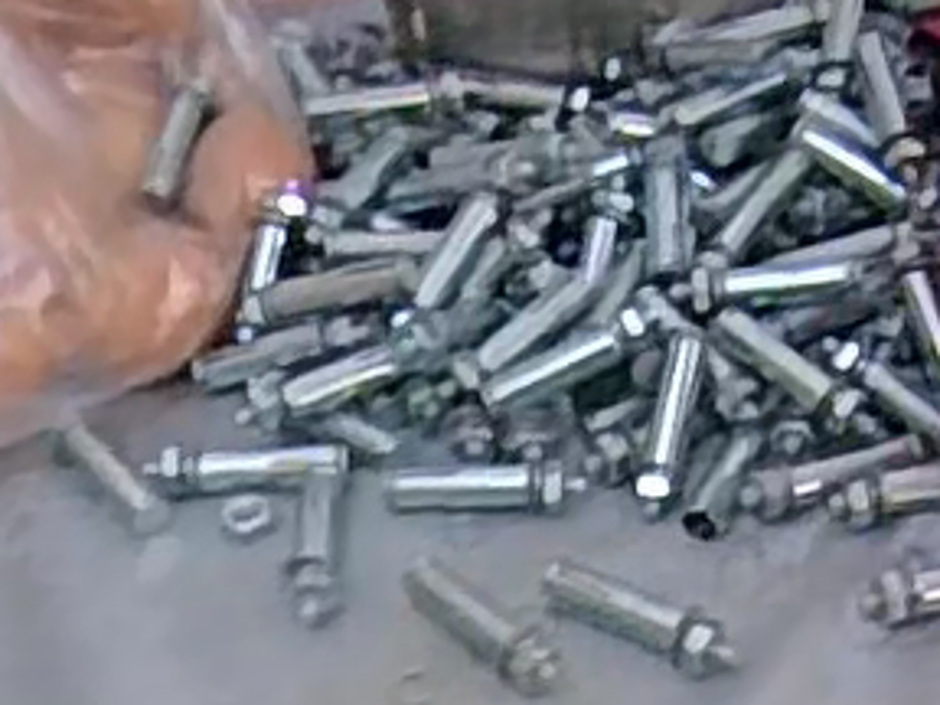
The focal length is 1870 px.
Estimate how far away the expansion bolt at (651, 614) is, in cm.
47.8
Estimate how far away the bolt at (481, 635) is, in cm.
47.4
